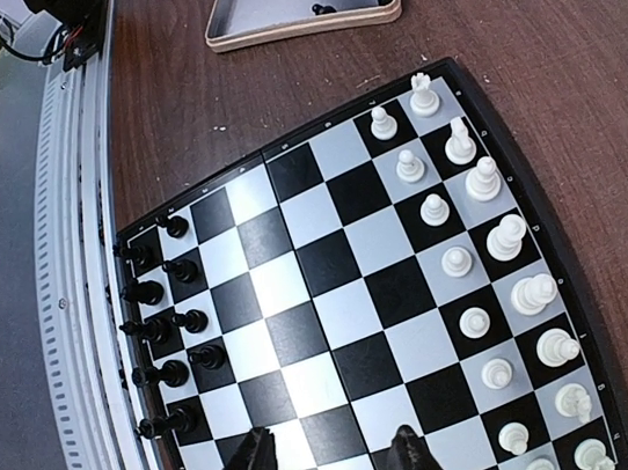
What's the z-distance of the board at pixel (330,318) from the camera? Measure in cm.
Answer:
21.8 centimetres
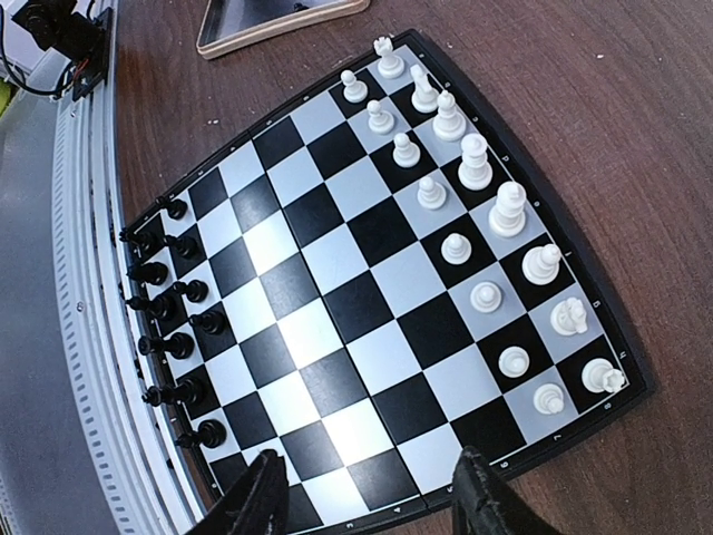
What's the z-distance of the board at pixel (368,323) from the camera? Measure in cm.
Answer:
20.6 centimetres
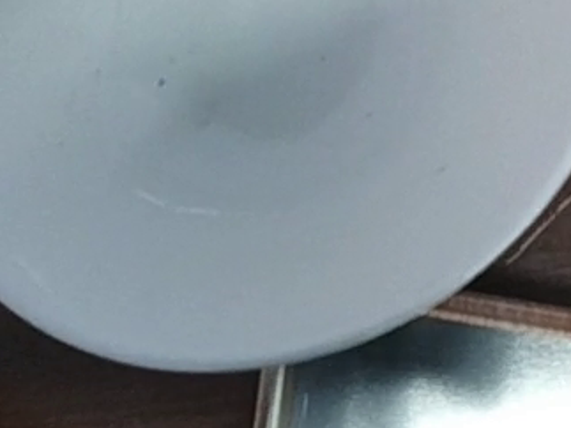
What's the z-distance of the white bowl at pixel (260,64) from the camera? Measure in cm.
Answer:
13.1 centimetres
